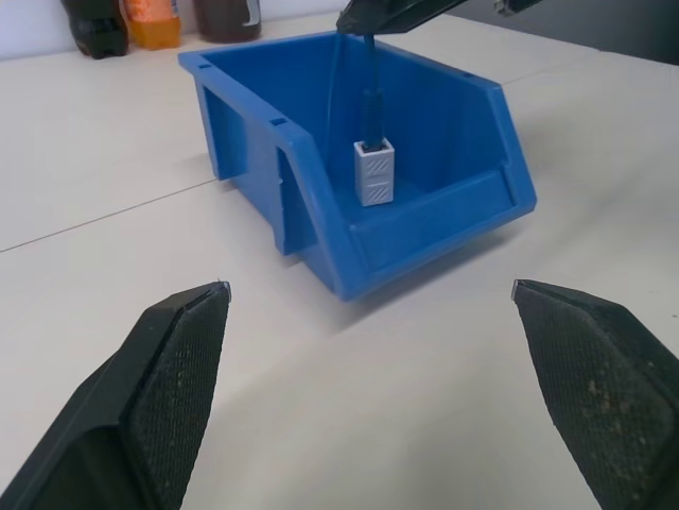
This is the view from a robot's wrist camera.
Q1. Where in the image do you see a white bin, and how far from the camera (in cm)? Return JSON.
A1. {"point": null, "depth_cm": null}

